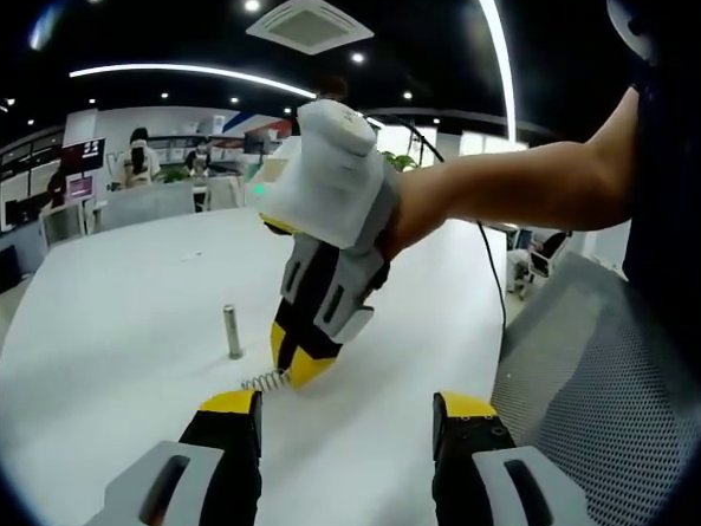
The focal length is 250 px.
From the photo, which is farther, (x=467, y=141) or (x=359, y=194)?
(x=467, y=141)

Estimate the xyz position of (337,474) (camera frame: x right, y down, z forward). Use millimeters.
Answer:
(-10, 145, 126)

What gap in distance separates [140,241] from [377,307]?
0.700m

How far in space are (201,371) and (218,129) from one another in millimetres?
5551

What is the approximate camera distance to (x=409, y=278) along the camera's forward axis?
0.501 m

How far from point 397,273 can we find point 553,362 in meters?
0.355

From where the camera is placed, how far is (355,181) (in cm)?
12.1

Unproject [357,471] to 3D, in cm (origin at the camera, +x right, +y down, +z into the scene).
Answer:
(0.4, 14.5, 13.1)

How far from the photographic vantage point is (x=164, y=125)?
3.395 metres

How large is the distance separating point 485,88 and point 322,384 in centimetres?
450.6

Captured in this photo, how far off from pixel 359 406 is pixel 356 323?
0.293 feet

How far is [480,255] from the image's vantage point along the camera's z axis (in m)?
0.791

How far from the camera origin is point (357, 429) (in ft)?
0.549

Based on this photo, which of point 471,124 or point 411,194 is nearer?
point 411,194

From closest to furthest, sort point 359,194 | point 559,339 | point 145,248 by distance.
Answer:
point 359,194 < point 559,339 < point 145,248

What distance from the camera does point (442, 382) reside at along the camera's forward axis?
0.226 meters

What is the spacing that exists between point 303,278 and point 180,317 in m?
0.215

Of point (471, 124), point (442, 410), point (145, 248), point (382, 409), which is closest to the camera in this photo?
point (442, 410)

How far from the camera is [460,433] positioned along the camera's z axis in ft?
0.224

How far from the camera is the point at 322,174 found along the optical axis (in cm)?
11.6

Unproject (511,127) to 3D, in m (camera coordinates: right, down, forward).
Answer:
(2.851, -2.501, 3.318)

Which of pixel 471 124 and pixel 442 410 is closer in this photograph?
pixel 442 410

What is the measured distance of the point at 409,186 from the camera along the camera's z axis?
0.546 ft
